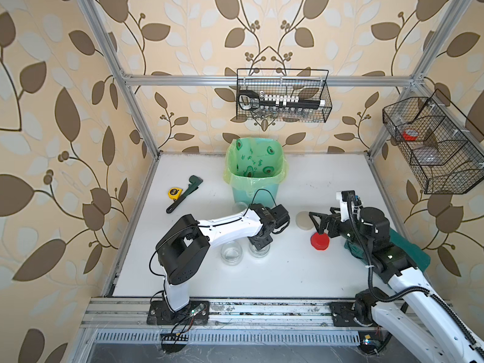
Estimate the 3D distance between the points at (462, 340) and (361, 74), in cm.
88.0
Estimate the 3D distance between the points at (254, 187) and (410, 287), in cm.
49.8
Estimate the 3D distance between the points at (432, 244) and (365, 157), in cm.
51.3
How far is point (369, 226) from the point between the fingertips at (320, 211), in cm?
21.1
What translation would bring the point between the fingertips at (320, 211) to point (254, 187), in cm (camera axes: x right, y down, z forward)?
-22.3, -7.9, 3.4
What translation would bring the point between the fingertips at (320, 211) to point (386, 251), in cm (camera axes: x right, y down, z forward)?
9.9, 6.7, -21.0
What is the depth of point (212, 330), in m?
0.73
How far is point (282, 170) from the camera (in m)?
0.82
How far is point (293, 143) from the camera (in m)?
1.21
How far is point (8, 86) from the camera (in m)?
0.52
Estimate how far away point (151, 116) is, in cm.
109.4
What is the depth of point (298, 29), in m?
0.80
